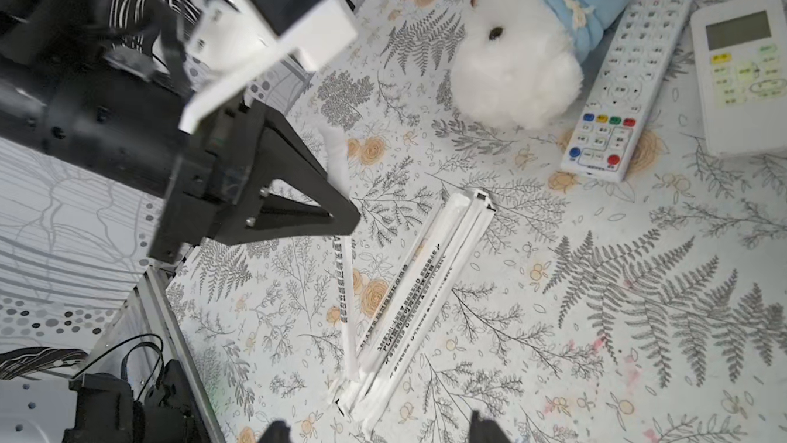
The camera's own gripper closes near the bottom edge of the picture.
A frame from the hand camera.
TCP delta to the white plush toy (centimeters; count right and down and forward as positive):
[+13, -8, +30]
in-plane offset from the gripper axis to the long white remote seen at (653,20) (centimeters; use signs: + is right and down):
[+23, -8]
